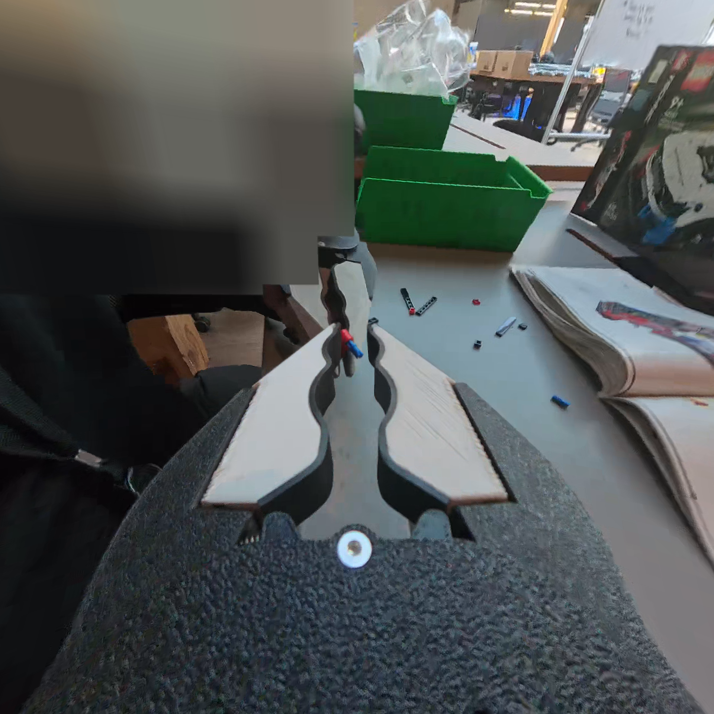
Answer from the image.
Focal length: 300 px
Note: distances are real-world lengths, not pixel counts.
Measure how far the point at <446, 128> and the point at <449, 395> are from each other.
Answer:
28.1 inches
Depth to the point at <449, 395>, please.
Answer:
3.6 inches
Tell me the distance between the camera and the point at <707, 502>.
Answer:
8.9 inches
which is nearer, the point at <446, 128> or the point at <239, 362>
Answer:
the point at <446, 128>
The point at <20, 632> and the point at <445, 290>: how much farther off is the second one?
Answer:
11.0 inches
